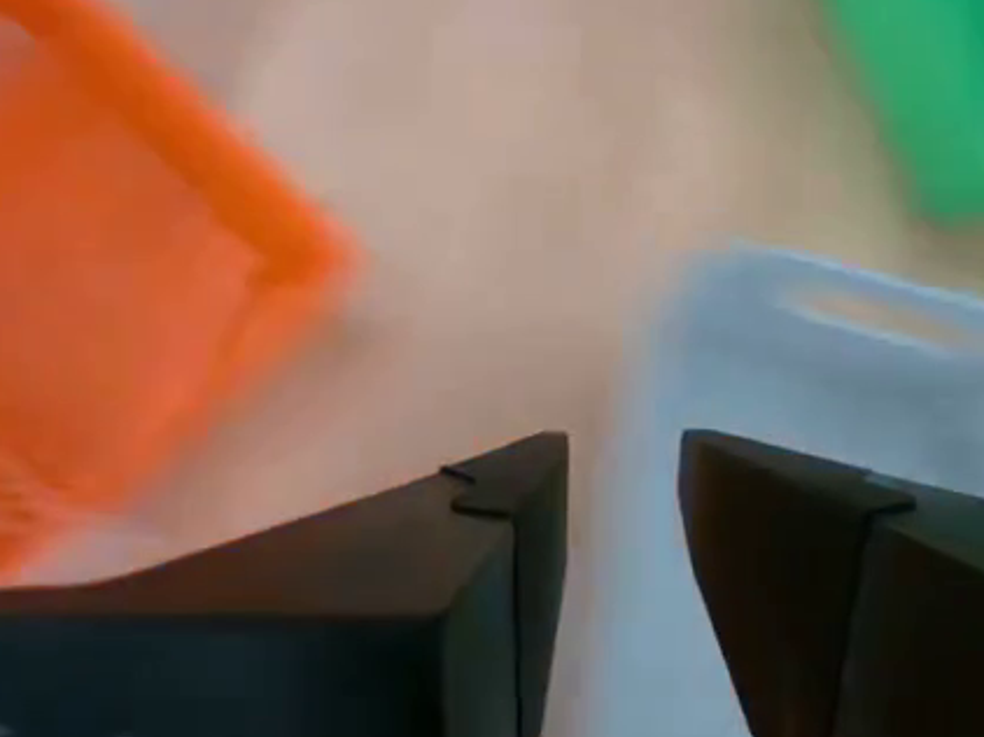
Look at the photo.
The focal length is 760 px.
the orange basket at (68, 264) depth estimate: 22.4 cm
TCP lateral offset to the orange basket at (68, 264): 15.5 cm to the left
